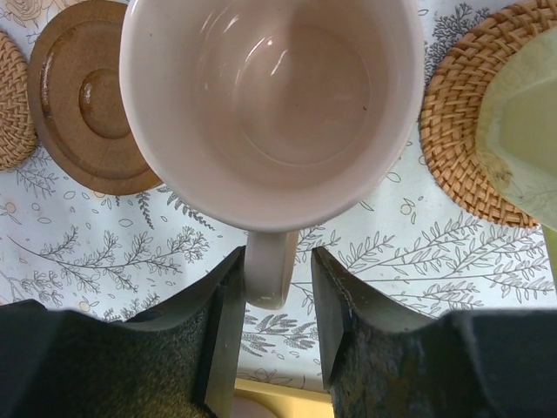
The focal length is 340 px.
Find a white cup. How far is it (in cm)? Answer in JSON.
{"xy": [318, 134], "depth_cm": 16.7}
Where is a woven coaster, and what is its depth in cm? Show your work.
Position in the image: (18, 137)
Endpoints: (18, 50), (18, 164)
Size in pixels = 164 − 50 = 114 px
Real size ≈ 7.2 cm
Distance = focal length × real size / size in pixels = 340 × 7.2 / 114 = 21.5 cm
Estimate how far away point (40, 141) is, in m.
0.227
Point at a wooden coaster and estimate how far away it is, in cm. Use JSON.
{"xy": [76, 106], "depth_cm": 20.5}
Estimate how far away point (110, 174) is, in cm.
21.0
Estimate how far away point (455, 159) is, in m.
0.173
